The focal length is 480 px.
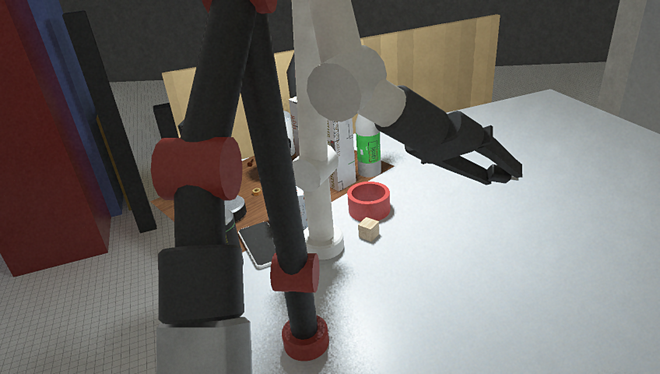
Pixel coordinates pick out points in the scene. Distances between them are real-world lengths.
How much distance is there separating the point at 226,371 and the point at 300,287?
31.4cm

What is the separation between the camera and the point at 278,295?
87.5 cm

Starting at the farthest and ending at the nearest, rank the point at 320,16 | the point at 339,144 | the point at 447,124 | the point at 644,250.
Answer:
1. the point at 339,144
2. the point at 644,250
3. the point at 447,124
4. the point at 320,16

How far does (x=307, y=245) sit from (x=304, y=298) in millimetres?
249

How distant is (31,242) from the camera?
226.6 centimetres

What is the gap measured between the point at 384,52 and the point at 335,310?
1136 mm

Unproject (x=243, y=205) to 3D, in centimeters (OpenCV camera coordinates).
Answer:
(-19.9, 4.2, 109.2)

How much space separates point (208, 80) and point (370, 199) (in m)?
0.742

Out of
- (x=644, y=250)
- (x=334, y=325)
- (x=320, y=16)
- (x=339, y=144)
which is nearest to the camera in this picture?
(x=320, y=16)

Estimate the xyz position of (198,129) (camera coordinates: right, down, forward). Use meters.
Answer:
(-0.112, -0.049, 0.407)

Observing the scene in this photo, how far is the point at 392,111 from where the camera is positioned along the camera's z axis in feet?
1.819

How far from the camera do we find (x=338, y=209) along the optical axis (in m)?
1.103

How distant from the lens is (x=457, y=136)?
590mm

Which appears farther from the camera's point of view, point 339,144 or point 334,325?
point 339,144

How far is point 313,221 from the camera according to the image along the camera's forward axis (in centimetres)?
92.4

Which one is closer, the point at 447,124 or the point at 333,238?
the point at 447,124

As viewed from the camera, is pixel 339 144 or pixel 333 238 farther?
pixel 339 144

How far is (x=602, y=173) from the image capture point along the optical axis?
44.94 inches

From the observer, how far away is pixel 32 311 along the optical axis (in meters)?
2.105

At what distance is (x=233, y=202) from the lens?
1.097 metres

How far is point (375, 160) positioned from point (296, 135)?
209 millimetres

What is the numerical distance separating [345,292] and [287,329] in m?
0.150

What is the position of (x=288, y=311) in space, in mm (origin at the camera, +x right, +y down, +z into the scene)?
(-63, 188, 719)
